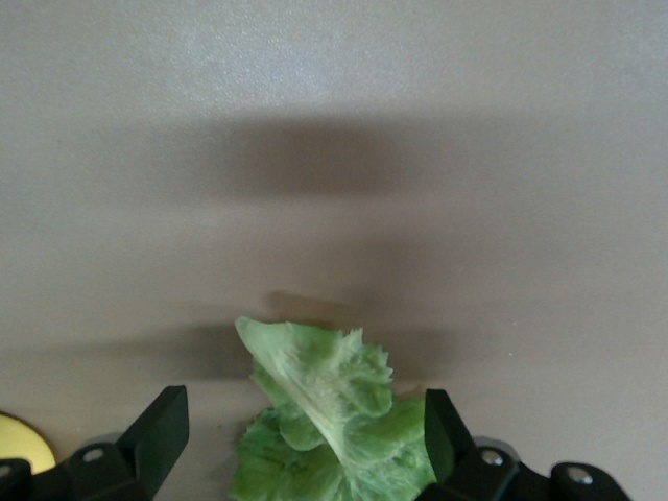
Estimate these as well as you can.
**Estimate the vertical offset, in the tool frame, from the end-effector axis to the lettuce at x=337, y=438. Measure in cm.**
down 2.4

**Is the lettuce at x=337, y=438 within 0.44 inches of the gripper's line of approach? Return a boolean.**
false

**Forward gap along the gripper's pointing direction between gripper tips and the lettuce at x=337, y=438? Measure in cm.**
1.0

